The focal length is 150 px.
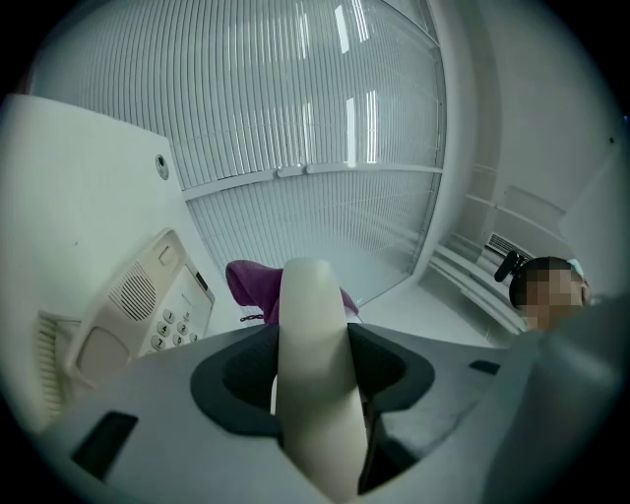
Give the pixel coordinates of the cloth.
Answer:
(246, 286)

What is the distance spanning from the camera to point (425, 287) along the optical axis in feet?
5.37

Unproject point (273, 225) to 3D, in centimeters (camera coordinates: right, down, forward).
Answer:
(-18.3, -10.1, 57.9)

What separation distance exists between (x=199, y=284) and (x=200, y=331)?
79mm

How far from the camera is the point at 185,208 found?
35.6 centimetres

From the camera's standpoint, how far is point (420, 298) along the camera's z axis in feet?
4.91

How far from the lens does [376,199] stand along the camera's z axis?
0.77 meters

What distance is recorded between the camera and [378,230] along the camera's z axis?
0.89m

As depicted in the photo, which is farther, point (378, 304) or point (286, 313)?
point (378, 304)

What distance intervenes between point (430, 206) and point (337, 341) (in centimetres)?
146.3

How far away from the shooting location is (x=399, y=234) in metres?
1.03

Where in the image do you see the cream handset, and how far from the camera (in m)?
(313,364), 0.074 m

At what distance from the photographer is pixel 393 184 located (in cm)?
77.5

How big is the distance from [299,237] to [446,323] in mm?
1819

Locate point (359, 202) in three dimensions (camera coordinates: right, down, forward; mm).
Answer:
(211, -248, 723)

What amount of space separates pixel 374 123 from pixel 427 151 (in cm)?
58.1

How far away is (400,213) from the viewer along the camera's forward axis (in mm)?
924

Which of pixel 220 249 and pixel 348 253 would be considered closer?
pixel 220 249
